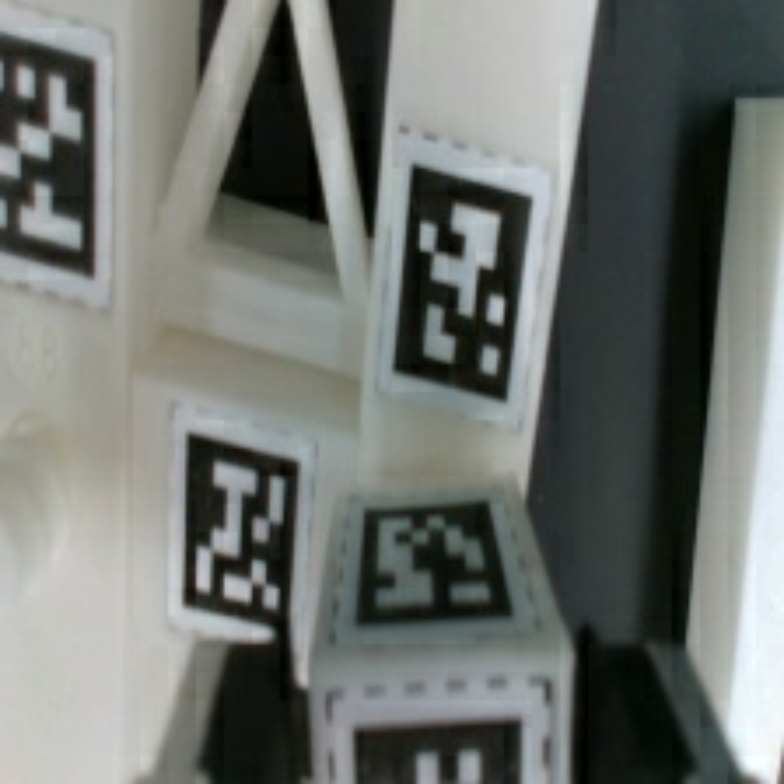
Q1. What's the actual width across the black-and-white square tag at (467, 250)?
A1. Around 2.4 centimeters

